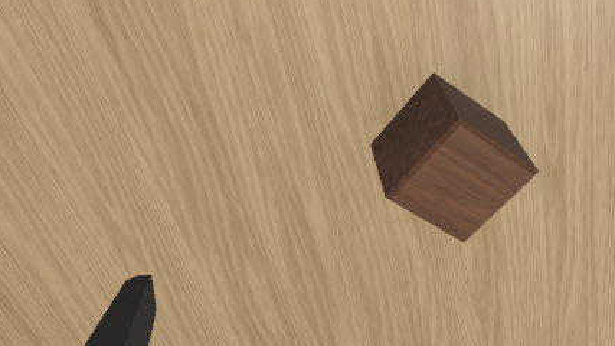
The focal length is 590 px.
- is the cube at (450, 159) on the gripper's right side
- Yes.
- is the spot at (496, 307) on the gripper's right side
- Yes.
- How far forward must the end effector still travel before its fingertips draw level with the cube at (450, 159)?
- 10.4cm.
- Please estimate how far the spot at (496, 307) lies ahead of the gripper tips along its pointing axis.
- 14.4cm.
